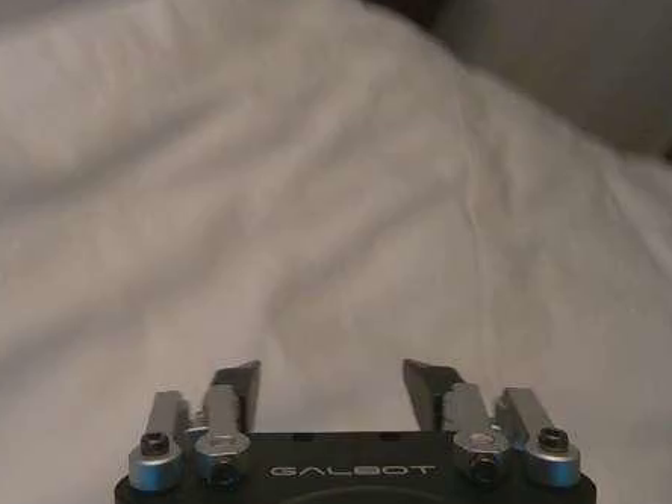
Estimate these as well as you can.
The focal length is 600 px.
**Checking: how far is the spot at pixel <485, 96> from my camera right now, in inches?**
About 47.6 in

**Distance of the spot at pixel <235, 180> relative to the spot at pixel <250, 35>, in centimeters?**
About 38.0 cm

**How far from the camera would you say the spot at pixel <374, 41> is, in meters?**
About 1.092 m

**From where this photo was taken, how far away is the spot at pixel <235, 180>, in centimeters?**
About 49.3 cm

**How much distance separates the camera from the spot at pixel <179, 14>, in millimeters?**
About 674 mm

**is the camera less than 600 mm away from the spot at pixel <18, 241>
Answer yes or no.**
Yes

